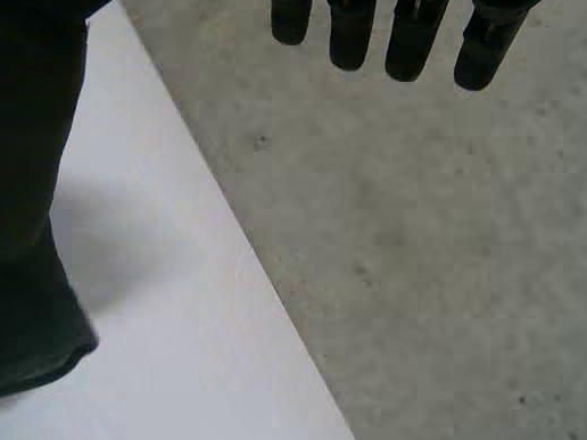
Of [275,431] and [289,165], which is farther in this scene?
[289,165]

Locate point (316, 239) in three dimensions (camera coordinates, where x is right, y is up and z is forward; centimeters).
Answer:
(2.8, -2.4, 56.1)

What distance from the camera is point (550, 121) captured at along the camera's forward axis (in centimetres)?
51.3

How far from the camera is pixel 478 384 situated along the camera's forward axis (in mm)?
561

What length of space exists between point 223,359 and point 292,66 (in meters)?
0.36

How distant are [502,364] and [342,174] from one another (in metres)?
0.30

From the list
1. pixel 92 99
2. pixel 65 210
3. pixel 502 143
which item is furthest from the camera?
pixel 502 143

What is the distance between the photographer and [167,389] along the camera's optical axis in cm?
25.0

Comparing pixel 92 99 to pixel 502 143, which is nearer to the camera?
pixel 92 99

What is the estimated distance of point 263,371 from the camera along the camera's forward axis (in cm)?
39.8

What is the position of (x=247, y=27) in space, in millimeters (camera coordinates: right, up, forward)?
(-56, 231, 538)

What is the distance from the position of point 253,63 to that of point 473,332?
42.2cm

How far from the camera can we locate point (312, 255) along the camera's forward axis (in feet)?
1.85

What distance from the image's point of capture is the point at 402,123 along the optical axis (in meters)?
0.53

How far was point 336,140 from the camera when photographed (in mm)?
543

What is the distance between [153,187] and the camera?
0.37m

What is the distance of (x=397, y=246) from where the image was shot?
0.55 m

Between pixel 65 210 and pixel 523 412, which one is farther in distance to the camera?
pixel 523 412

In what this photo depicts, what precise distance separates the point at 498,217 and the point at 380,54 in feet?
0.77

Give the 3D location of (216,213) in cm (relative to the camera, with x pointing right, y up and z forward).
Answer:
(-8.6, 0.8, 49.8)

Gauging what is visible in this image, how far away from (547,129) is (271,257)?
1.149ft

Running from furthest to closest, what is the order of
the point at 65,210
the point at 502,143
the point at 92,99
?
the point at 502,143, the point at 92,99, the point at 65,210

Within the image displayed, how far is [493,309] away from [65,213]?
1.606 feet
